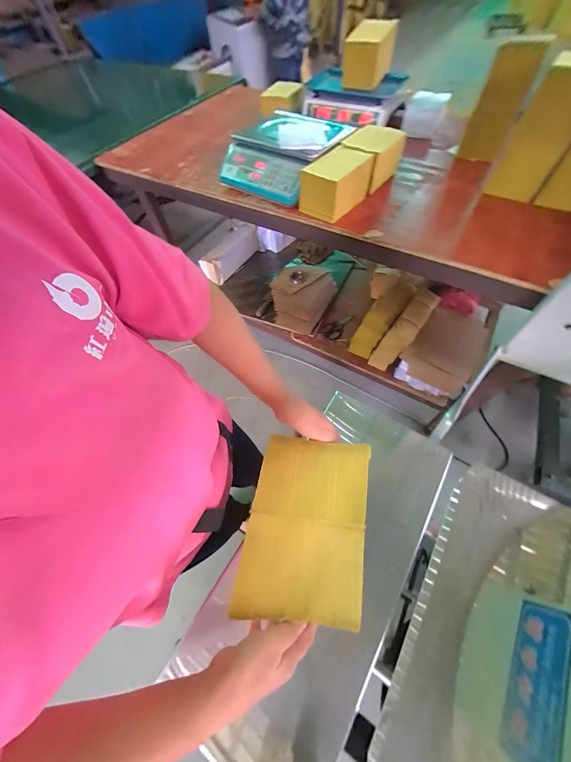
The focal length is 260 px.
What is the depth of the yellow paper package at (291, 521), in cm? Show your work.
Endpoints: (310, 439), (291, 622)
Real span ~ 25.6 cm
Span in pixels = sqrt((310 - 291)**2 + (622 - 439)**2) = 184 px
Distance = focal length * real span / span in pixels = 260 * 25.6 / 184 = 36.2 cm
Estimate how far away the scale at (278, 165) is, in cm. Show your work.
Endpoints: (220, 181), (353, 128)
Real span ~ 42.5 cm
Span in pixels = sqrt((353 - 220)**2 + (181 - 128)**2) = 143 px
Distance = focal length * real span / span in pixels = 260 * 42.5 / 143 = 77.3 cm
